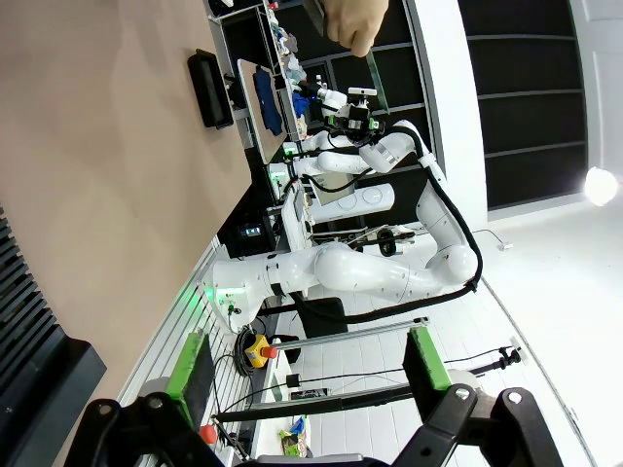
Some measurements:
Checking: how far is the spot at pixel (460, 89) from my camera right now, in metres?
I'd say 4.13m.
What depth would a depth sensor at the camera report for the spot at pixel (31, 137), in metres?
Approximately 0.24m.
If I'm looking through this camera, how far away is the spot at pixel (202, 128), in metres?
It's roughly 0.70m from the lens.
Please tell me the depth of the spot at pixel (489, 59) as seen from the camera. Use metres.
Looks like 4.07m.
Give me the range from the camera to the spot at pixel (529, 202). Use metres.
The depth is 4.86m.
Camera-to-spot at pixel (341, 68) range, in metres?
Close to 4.29m.
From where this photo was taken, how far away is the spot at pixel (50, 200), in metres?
Its depth is about 0.26m.
